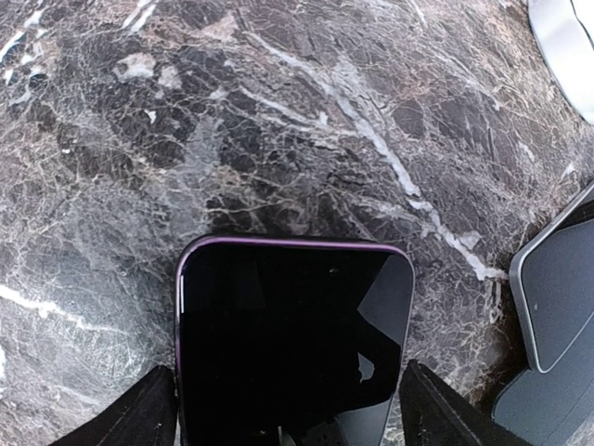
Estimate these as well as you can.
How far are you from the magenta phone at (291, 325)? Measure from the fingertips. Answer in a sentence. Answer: The gap from the gripper tips to the magenta phone at (291, 325) is around 2.3 centimetres.
